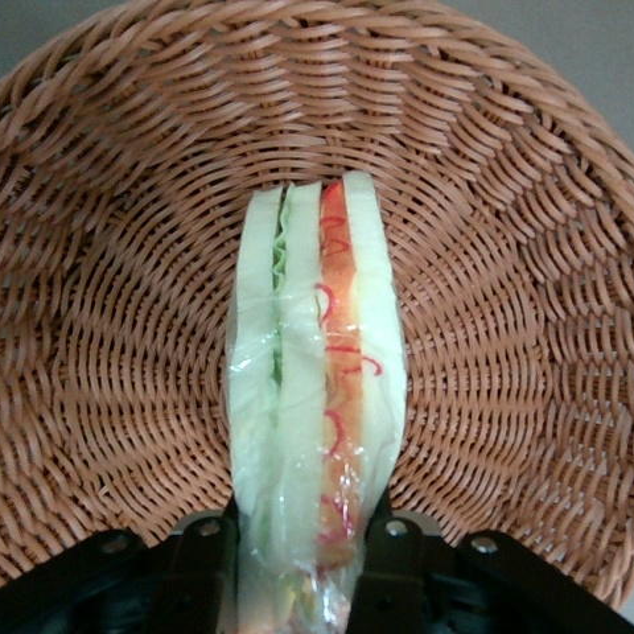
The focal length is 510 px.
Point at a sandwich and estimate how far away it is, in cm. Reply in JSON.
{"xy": [316, 385], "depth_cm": 13.7}
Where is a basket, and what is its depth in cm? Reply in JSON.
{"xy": [526, 332], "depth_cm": 22.5}
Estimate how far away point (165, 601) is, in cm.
8.6
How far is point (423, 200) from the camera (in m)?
0.214
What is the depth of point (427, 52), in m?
0.174
